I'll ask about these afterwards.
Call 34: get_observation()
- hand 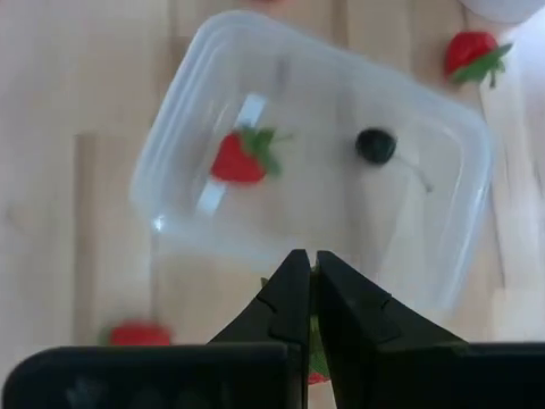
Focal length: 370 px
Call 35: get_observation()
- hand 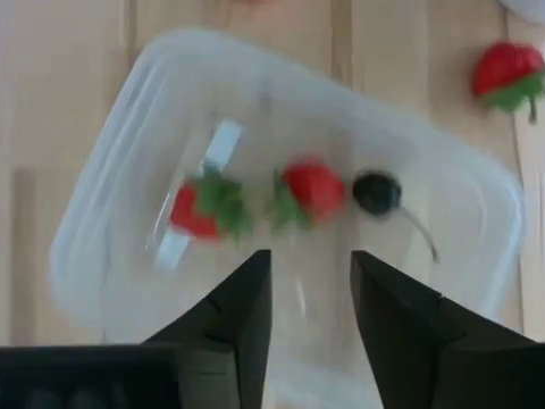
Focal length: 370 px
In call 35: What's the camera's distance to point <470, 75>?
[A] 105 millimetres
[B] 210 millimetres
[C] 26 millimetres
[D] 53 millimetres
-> [B] 210 millimetres
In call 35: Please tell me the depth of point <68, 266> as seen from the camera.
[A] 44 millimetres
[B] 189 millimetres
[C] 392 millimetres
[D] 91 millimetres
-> [B] 189 millimetres
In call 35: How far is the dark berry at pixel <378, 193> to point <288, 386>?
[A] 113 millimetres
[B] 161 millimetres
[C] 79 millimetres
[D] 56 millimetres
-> [A] 113 millimetres
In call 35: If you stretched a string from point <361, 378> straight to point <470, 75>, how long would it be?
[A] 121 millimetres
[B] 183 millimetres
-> [B] 183 millimetres
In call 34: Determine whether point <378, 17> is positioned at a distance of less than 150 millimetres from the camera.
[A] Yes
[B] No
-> [B] No
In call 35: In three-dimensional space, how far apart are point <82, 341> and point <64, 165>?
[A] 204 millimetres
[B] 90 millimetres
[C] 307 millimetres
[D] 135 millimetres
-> [B] 90 millimetres
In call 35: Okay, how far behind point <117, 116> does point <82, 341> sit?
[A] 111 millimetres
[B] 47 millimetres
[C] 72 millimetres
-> [B] 47 millimetres
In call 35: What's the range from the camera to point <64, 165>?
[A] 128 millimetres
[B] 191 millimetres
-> [B] 191 millimetres
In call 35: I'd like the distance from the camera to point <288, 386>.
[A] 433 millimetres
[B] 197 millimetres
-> [B] 197 millimetres
